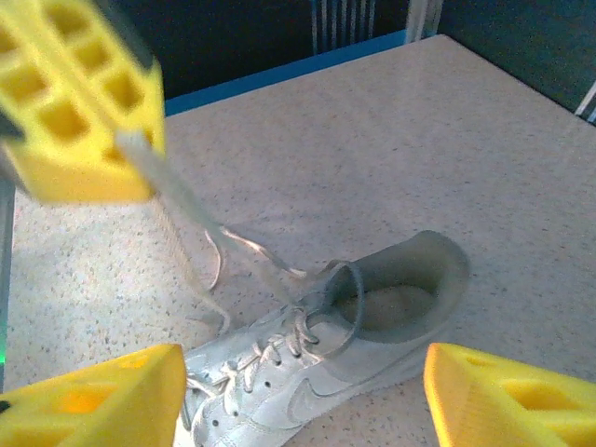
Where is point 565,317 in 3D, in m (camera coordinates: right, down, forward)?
(0.231, 0.078, 0.313)

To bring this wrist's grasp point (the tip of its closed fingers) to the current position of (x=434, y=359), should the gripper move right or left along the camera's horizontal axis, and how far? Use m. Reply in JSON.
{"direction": "right", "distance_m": 0.031}

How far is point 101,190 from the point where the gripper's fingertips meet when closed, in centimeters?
7.9

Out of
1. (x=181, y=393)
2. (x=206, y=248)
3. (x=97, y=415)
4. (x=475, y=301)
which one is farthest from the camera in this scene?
(x=206, y=248)

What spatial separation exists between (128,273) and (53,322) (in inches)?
3.05

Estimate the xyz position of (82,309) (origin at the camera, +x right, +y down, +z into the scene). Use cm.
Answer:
(-20.9, 7.9, 34.8)

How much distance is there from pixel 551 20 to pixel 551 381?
0.580 metres

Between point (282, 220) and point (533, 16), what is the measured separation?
1.483ft

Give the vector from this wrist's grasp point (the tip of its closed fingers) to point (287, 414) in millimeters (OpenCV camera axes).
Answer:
(-9, 79, 126)

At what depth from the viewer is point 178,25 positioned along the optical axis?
0.517 meters

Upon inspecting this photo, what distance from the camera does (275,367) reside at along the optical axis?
8.35 inches

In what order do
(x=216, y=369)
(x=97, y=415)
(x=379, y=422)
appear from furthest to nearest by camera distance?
(x=379, y=422), (x=216, y=369), (x=97, y=415)

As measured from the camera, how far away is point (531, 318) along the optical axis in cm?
31.5

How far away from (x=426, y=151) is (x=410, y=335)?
0.979ft

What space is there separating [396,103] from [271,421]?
44.7 centimetres

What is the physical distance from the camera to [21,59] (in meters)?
0.096

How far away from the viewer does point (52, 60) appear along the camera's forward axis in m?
0.098

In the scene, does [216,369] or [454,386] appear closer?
[454,386]

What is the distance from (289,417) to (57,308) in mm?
265

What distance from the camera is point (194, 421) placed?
212mm

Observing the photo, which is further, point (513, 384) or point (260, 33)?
point (260, 33)

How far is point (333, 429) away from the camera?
27.2 centimetres

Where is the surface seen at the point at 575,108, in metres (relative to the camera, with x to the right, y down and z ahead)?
(0.371, -0.160, 0.486)

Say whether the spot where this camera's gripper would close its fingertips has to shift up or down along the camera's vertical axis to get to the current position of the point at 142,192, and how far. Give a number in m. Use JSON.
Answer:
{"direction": "up", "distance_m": 0.046}

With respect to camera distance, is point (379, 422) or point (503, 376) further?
point (379, 422)

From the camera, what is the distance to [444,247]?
0.229m

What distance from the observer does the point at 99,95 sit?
10.5 cm
